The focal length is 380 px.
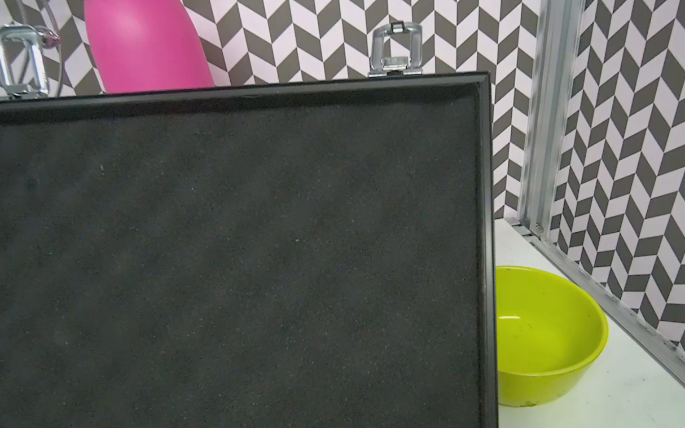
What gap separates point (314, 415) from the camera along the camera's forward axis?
0.17m

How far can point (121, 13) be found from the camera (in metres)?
0.29

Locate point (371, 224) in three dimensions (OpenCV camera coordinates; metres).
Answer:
(0.015, 0.005, 0.186)

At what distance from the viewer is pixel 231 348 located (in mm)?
183

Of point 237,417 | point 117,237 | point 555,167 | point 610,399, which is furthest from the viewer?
point 555,167

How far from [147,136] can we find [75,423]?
0.461 feet

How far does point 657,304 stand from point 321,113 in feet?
1.25

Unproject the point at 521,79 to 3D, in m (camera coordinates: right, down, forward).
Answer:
(0.225, -0.155, 0.490)

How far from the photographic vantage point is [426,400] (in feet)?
0.54

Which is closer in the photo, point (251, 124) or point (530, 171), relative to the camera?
point (251, 124)

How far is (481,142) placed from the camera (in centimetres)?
18.2

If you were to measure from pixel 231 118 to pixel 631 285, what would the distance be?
424 mm

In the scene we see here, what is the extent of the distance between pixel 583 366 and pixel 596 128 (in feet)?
1.03

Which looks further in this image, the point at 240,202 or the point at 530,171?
the point at 530,171

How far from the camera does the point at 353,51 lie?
1.448 ft

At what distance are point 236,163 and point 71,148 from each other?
0.303ft

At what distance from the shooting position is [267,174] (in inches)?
7.79

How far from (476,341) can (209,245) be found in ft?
0.45

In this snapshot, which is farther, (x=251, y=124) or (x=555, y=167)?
(x=555, y=167)

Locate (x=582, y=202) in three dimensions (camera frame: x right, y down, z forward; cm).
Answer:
(29.3, -1.1, 45.9)

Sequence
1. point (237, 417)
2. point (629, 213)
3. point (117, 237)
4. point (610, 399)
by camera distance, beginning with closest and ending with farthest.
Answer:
point (237, 417) < point (117, 237) < point (610, 399) < point (629, 213)

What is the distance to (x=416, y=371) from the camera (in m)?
0.17

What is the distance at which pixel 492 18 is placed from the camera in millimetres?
458
